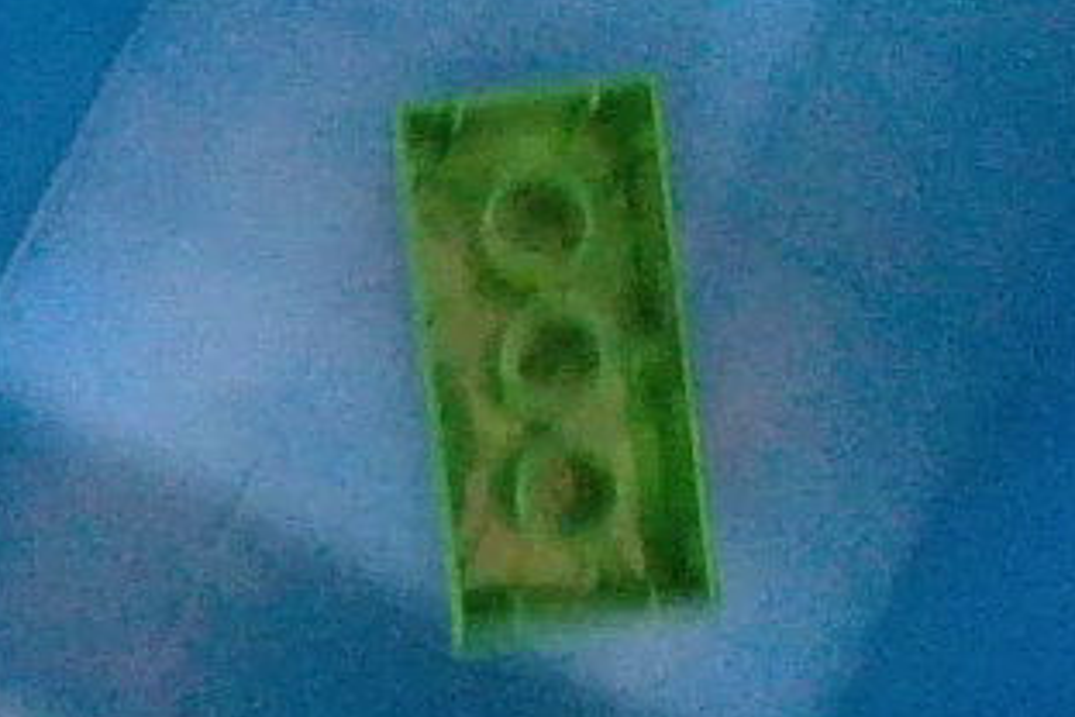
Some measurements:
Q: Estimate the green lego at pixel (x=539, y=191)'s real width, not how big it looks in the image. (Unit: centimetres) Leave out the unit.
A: 3.1
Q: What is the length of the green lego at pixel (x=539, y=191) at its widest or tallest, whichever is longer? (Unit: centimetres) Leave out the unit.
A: 6.3
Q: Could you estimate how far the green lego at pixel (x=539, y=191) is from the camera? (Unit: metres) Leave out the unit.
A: 0.164
